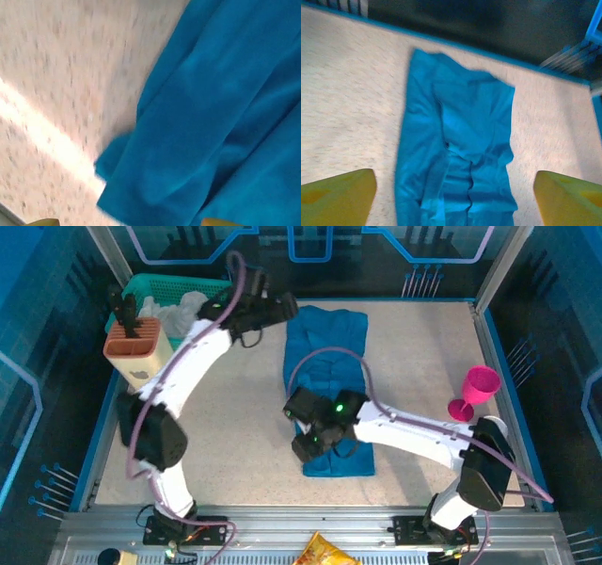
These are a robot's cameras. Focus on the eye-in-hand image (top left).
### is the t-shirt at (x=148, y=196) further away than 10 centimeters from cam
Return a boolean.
True

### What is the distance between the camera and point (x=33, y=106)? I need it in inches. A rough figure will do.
8 inches.

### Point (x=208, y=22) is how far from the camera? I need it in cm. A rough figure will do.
It's about 18 centimeters away.

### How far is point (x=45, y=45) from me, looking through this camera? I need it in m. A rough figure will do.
Its depth is about 0.20 meters.

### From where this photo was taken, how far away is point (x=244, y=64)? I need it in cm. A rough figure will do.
18 centimeters from the camera.

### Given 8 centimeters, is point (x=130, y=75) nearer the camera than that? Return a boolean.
False

